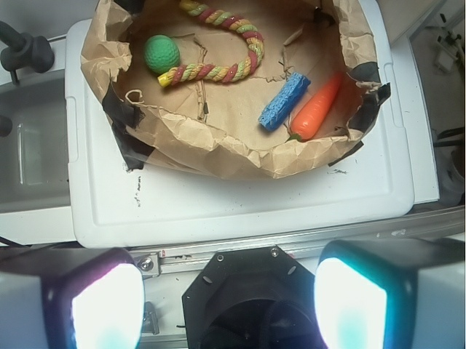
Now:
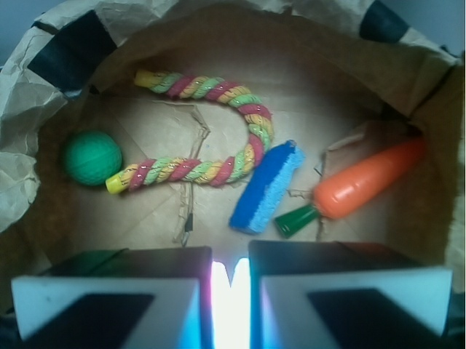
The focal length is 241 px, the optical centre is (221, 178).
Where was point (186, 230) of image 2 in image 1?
[204, 112]
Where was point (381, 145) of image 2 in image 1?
[318, 39]
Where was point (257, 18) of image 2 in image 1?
out of view
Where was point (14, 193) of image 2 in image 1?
[119, 60]
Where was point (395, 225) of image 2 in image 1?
[336, 86]
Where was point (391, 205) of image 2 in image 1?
[331, 75]
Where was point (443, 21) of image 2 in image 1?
out of view
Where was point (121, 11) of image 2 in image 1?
out of view
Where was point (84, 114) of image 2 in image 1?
hidden
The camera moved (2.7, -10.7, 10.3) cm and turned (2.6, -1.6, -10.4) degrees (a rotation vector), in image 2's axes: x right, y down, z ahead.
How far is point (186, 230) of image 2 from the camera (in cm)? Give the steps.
Same point in image 1: (204, 112)
Lens distortion: small
Corrected for the turn = (204, 112) rotated by (-2.6, 1.6, 10.4) degrees = (222, 122)
Parallax in y = 122 - 230 = -108 px
Pixels from centre = 122 - 178 = -56 px
Depth = (focal length * move down - pixels from centre * move ahead) / parallax = (241 * (-10.7) - (-56) * 10.3) / (-108) = (-2578.7 - (-576.8)) / (-108) = -2001.9 / (-108) = 18.5 cm
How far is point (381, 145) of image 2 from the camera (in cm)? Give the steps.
Same point in image 1: (318, 39)
Lens distortion: too large to triangulate
Estimated depth ~ 18.7 cm
